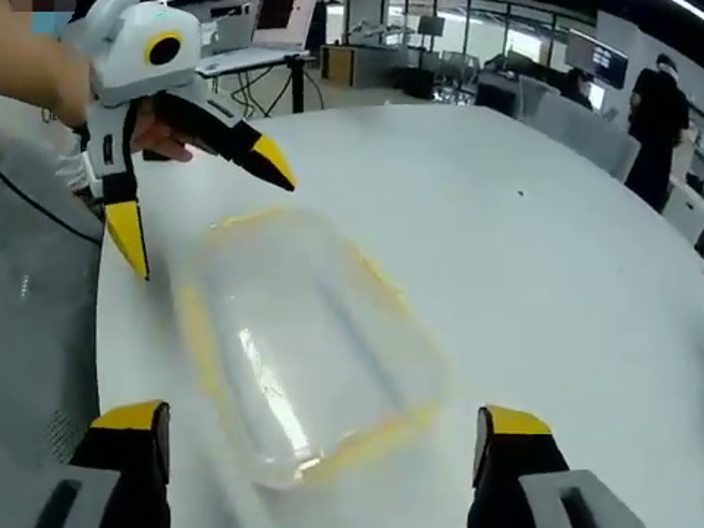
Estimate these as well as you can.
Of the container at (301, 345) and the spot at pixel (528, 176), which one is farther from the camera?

The spot at pixel (528, 176) is the farther one.

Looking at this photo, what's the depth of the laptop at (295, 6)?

About 569 millimeters from the camera.

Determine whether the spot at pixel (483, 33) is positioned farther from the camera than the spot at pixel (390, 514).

yes

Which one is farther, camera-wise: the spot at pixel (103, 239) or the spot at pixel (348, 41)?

The spot at pixel (348, 41) lies farther out.

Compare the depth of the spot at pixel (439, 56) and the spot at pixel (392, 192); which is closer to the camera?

That would be the spot at pixel (392, 192).

